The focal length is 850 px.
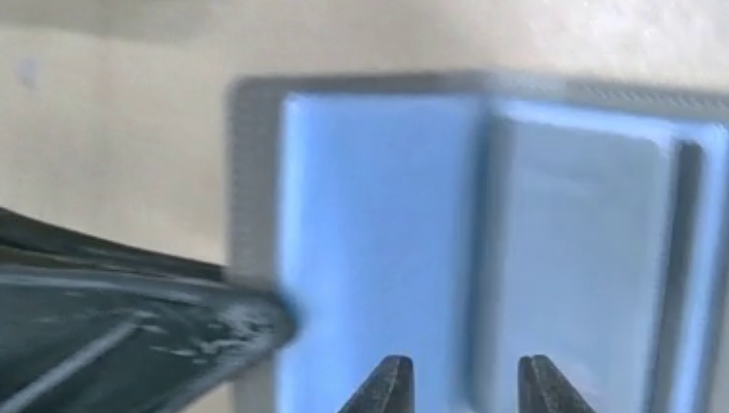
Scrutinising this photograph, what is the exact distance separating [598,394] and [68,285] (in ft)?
0.439

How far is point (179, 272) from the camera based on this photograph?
20.3cm

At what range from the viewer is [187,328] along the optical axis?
0.200 m

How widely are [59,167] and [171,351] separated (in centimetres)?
19.4

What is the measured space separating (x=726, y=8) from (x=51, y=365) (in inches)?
6.85

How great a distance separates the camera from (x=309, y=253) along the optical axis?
197 mm

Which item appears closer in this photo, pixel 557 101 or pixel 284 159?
pixel 284 159

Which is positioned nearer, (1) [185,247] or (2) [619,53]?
(2) [619,53]

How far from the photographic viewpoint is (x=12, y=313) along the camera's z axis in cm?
19.4

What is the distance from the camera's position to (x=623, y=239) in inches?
8.31

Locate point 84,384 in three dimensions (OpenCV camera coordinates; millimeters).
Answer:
(-64, 41, 200)

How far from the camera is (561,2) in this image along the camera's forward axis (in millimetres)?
216

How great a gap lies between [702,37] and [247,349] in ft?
0.426

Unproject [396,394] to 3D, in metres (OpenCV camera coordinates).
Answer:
(0.005, 0.027, 0.120)

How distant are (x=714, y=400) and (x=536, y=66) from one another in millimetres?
98

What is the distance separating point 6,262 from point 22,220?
26 mm

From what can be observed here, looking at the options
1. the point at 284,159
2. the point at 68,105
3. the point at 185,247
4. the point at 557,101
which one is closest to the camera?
the point at 284,159

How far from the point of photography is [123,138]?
34.0 centimetres

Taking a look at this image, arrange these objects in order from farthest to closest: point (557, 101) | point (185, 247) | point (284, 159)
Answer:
point (185, 247)
point (557, 101)
point (284, 159)

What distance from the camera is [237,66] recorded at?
0.965ft

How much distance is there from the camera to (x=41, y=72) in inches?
14.41

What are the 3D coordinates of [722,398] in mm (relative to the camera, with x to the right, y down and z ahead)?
(91, 48, 201)
